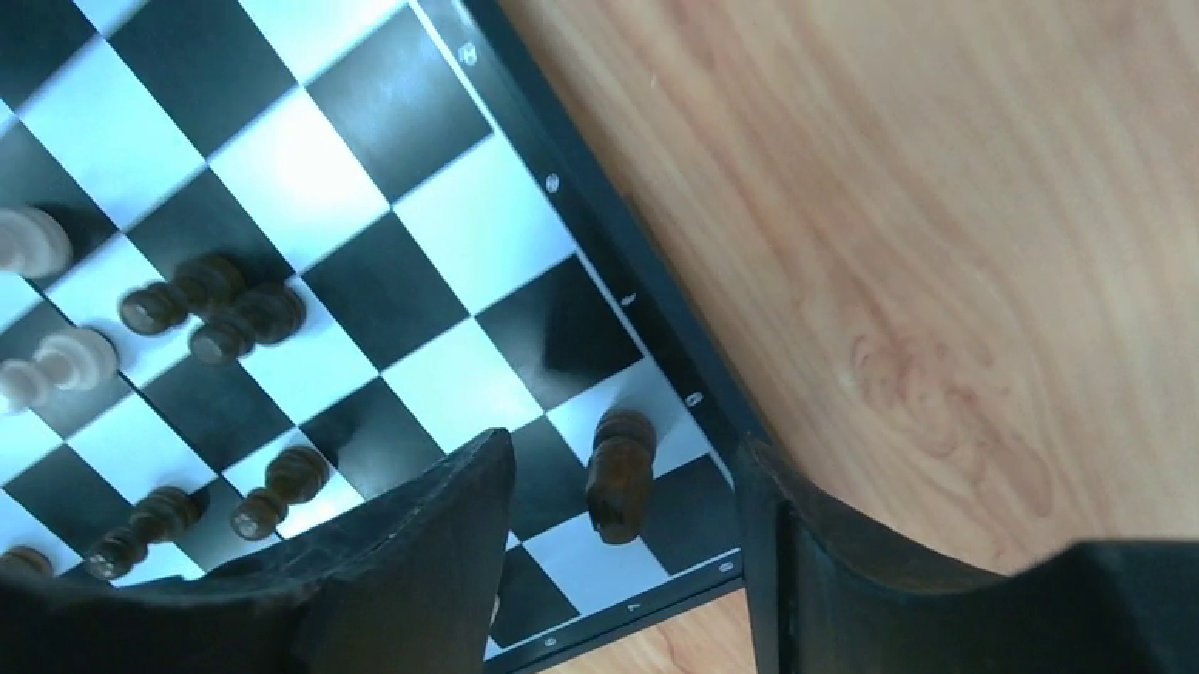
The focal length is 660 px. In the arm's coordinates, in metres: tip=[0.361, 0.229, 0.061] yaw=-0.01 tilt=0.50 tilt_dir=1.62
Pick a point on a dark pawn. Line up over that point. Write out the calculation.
Dark pawn: pixel (297, 471)
Spot straight below the gripper: (628, 401)
Error right in the picture ~ -0.091 m
Error up in the picture ~ -0.020 m
Picture right, in the arm's axes = (cos(yaw), sin(yaw)) = (cos(-0.01), sin(-0.01)) = (1.000, -0.010)
Picture up, in the arm's axes = (-sin(yaw), cos(yaw)) = (0.010, 1.000)
Move = error right * picture right + error up * picture up = -0.091 * (1.000, -0.010) + (-0.020) * (0.010, 1.000) = (-0.091, -0.019) m
New position = tip + move = (0.361, 0.229) + (-0.091, -0.019) = (0.270, 0.210) m
Distance to move = sqrt((-0.091)**2 + (-0.019)**2) = 0.093 m
Lined up before moving (within 0.02 m)? 0.093 >= 0.02, so no
